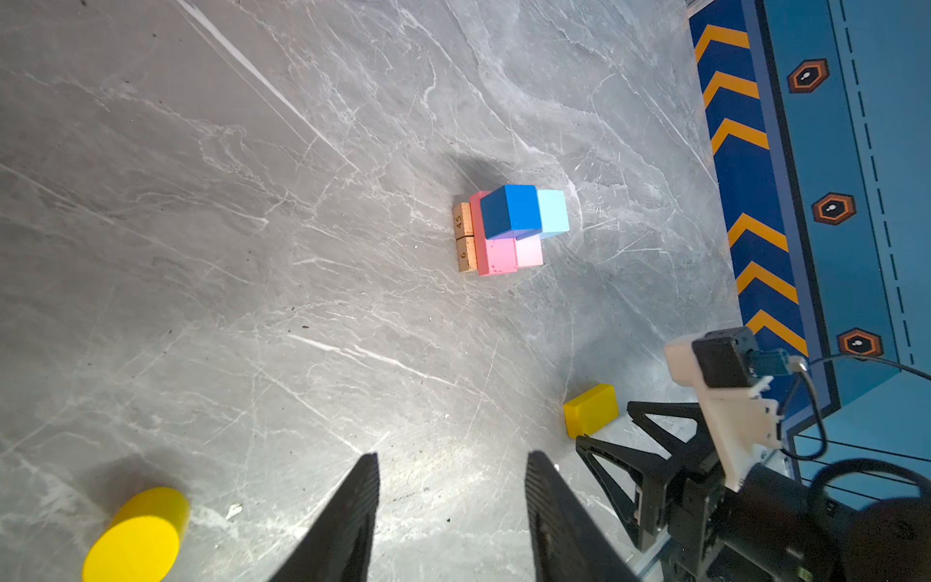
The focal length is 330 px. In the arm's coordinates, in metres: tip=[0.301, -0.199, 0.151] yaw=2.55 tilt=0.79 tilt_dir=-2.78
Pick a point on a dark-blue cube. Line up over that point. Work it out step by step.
Dark-blue cube: at (512, 204)
Where the gripper would land: (341, 399)
Error right in the picture ≈ 0.093 m
Error up in the picture ≈ 0.120 m
Picture right, in the arm's axes = (cos(yaw), sin(yaw)) = (cos(2.55), sin(2.55)) = (-0.830, 0.558)
Picture up, in the arm's axes = (-sin(yaw), cos(yaw)) = (-0.558, -0.830)
Move = error right × picture right + error up × picture up = 0.093 × (-0.830, 0.558) + 0.120 × (-0.558, -0.830) = (-0.144, -0.048) m
New position = tip + move = (0.301, -0.199) + (-0.144, -0.048) = (0.157, -0.247) m
Length of the move = √((-0.144)² + (-0.048)²) = 0.152 m
Already lined up (within 0.02 m)? 0.152 ≥ 0.02, so no
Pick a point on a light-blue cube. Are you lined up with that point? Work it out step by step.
Light-blue cube: at (554, 215)
Where the gripper would land: (341, 399)
Error right in the picture ≈ 0.134 m
Error up in the picture ≈ 0.121 m
Picture right, in the arm's axes = (cos(yaw), sin(yaw)) = (cos(2.55), sin(2.55)) = (-0.830, 0.558)
Picture up, in the arm's axes = (-sin(yaw), cos(yaw)) = (-0.558, -0.830)
Move = error right × picture right + error up × picture up = 0.134 × (-0.830, 0.558) + 0.121 × (-0.558, -0.830) = (-0.179, -0.026) m
New position = tip + move = (0.301, -0.199) + (-0.179, -0.026) = (0.122, -0.225) m
Length of the move = √((-0.179)² + (-0.026)²) = 0.181 m
Lined up (within 0.02 m)? 0.181 ≥ 0.02, so no
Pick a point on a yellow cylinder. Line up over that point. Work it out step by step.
Yellow cylinder: at (134, 552)
Where the gripper would land: (341, 399)
Error right in the picture ≈ -0.088 m
Error up in the picture ≈ -0.047 m
Picture right, in the arm's axes = (cos(yaw), sin(yaw)) = (cos(2.55), sin(2.55)) = (-0.830, 0.558)
Picture up, in the arm's axes = (-sin(yaw), cos(yaw)) = (-0.558, -0.830)
Move = error right × picture right + error up × picture up = -0.088 × (-0.830, 0.558) + (-0.047) × (-0.558, -0.830) = (0.099, -0.010) m
New position = tip + move = (0.301, -0.199) + (0.099, -0.010) = (0.400, -0.209) m
Length of the move = √(0.099² + (-0.010)²) = 0.100 m
Already lined up (within 0.02 m)? 0.100 ≥ 0.02, so no
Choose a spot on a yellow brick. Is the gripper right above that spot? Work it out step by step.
Yellow brick: at (589, 411)
Where the gripper would land: (341, 399)
Error right in the picture ≈ 0.226 m
Error up in the picture ≈ -0.028 m
Picture right, in the arm's axes = (cos(yaw), sin(yaw)) = (cos(2.55), sin(2.55)) = (-0.830, 0.558)
Picture up, in the arm's axes = (-sin(yaw), cos(yaw)) = (-0.558, -0.830)
Move = error right × picture right + error up × picture up = 0.226 × (-0.830, 0.558) + (-0.028) × (-0.558, -0.830) = (-0.172, 0.149) m
New position = tip + move = (0.301, -0.199) + (-0.172, 0.149) = (0.129, -0.050) m
Length of the move = √((-0.172)² + 0.149²) = 0.228 m
Lined up (within 0.02 m)? 0.228 ≥ 0.02, so no
